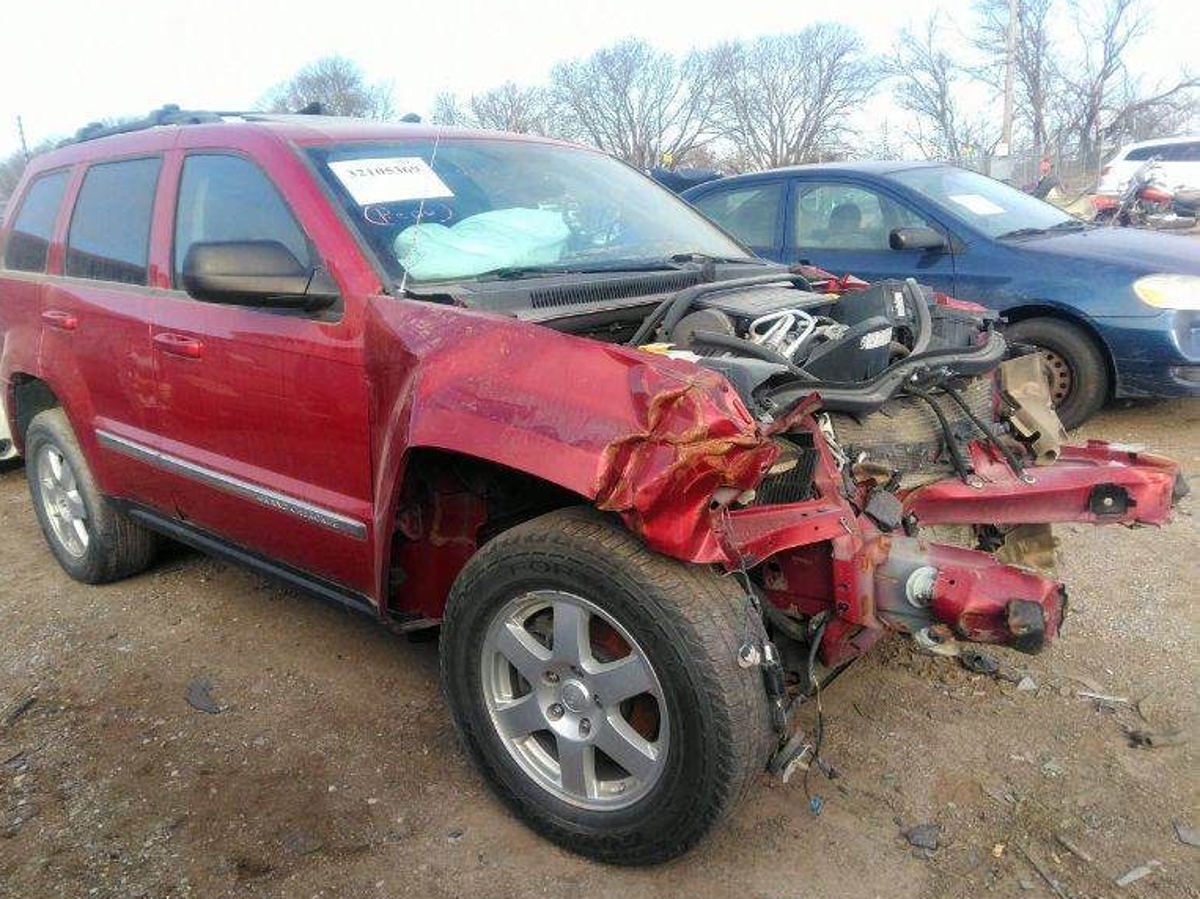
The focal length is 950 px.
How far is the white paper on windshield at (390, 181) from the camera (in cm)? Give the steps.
Edge pixels: (328, 163), (453, 194)
Physical span ≈ 40.3 cm
Span in the image = sqrt((453 - 328)^2 + (194 - 163)^2) = 129 px
Distance = focal length * physical span / span in the image = 950 * 40.3 / 129 = 296.8 cm
